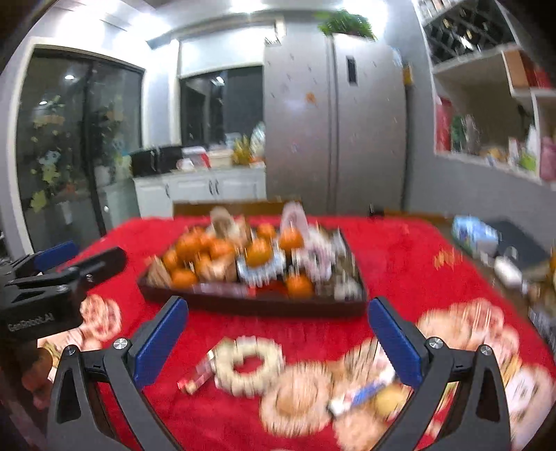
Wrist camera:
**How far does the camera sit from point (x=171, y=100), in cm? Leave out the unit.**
169.2

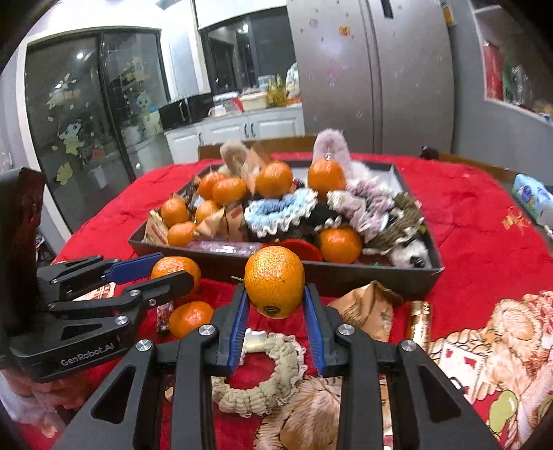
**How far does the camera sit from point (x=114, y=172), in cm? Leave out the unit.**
134.2

